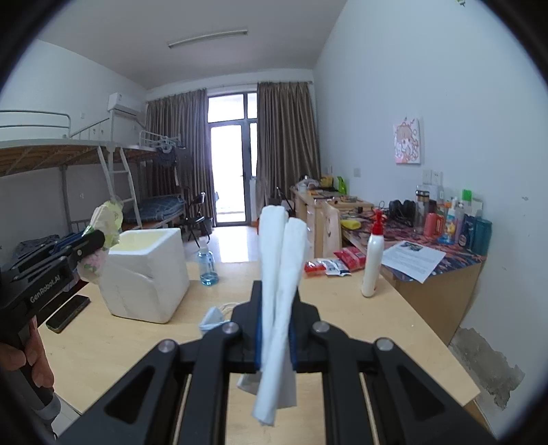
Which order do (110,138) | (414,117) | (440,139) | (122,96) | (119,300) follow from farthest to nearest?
(122,96) > (110,138) > (414,117) > (440,139) > (119,300)

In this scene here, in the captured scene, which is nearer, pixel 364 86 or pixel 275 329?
pixel 275 329

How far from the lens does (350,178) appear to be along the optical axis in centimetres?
222.3

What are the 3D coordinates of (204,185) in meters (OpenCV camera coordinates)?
(-1.287, -0.877, 3.646)

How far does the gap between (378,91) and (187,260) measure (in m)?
2.743

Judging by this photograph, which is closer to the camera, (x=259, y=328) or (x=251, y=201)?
(x=259, y=328)

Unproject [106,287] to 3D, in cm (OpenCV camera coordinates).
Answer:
(-36.2, 11.7, 33.5)

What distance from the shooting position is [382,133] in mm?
1409

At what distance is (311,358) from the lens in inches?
2.55

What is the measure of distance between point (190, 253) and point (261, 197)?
1631mm

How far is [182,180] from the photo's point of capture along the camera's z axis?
10.936 ft

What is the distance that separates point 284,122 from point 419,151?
2870 millimetres

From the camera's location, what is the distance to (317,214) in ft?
5.728

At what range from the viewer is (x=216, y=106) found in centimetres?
341.1

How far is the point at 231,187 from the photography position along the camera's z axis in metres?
3.853

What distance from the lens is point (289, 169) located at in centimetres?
358.4

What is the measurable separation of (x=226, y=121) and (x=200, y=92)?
0.830m

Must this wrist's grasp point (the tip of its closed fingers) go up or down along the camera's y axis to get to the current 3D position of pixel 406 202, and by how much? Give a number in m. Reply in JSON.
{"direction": "up", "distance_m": 0.215}

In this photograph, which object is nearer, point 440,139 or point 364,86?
point 440,139

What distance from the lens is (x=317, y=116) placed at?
333.9 cm

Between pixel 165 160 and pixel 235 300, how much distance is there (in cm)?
288.9

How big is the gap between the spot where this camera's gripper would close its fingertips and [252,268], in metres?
0.506

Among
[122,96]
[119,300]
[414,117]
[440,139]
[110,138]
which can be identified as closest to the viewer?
[119,300]

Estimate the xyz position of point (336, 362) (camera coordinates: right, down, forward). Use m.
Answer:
(0.020, 0.042, 0.057)

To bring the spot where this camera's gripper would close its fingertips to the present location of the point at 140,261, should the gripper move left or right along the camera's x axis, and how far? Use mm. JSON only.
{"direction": "left", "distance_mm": 243}

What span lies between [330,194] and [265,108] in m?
2.187

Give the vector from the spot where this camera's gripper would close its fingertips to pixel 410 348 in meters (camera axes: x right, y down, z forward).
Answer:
(0.239, 0.167, 0.142)
